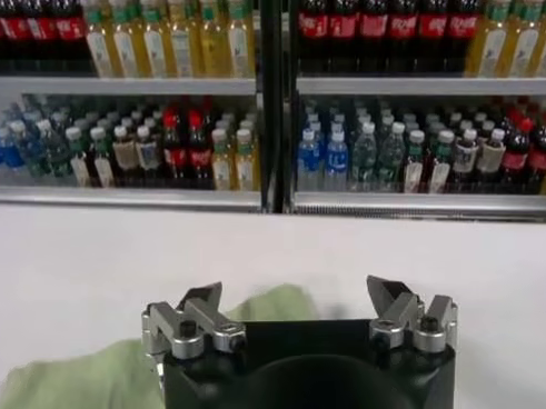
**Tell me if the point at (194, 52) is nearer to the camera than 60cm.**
no

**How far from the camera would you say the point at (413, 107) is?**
116.5cm

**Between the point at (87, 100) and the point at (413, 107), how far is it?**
107.8cm

